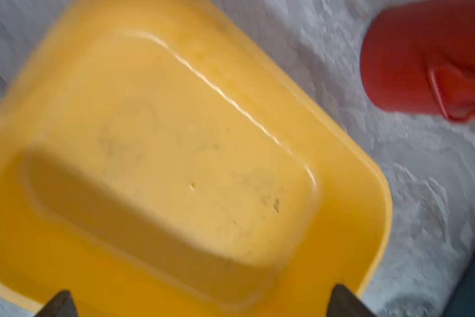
> What's the distance from my viewpoint to the yellow bin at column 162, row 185?
(1) 22.3 cm
(2) 12.6 cm
(1) 22.3 cm
> Relative to the hand, does the yellow bin fall on the left or right?
(1) left
(2) right
(1) left
